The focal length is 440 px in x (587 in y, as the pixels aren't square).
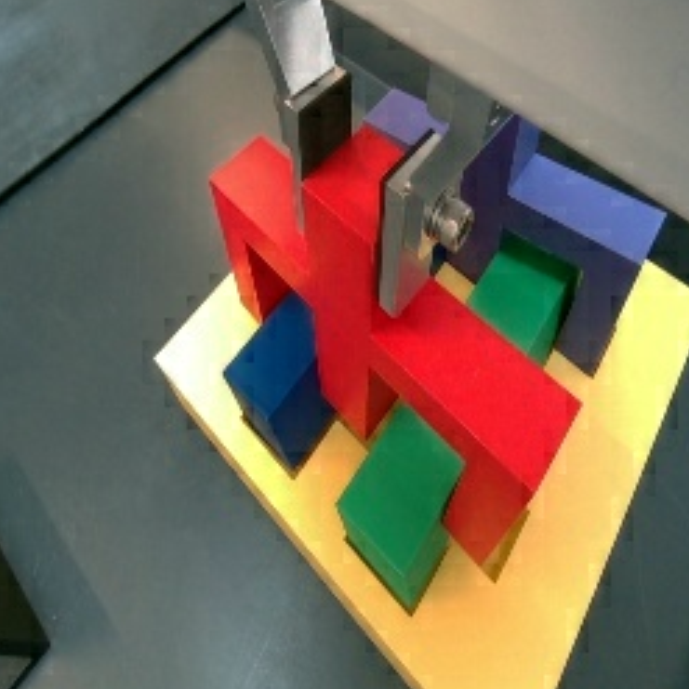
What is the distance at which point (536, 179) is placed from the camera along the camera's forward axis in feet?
0.71

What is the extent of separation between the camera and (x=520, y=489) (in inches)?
4.92

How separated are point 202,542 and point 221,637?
0.138ft

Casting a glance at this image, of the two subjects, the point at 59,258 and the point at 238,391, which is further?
the point at 59,258

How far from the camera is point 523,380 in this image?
135 millimetres

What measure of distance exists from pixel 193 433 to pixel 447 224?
22.6 cm

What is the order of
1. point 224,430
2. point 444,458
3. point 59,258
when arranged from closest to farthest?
point 444,458 → point 224,430 → point 59,258

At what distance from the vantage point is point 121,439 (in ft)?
0.94

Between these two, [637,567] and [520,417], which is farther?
[637,567]

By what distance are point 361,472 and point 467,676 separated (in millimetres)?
81

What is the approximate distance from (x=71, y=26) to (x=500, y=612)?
1.579ft

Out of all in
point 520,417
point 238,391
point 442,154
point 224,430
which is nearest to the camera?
point 442,154

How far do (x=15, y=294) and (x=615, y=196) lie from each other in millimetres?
406

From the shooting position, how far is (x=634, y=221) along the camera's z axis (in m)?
0.20

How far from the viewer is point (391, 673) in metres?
0.23

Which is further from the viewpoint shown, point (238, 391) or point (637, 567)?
point (637, 567)

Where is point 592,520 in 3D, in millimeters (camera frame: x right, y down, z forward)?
(118, 63, 209)

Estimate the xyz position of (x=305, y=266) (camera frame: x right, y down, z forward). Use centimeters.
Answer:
(-1.4, -2.1, 15.8)

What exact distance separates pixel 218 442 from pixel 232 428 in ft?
0.04

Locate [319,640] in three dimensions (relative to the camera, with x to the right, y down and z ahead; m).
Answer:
(-0.014, 0.123, 0.240)

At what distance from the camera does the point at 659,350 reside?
0.24m

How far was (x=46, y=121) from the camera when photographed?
377 millimetres

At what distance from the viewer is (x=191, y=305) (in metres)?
0.32
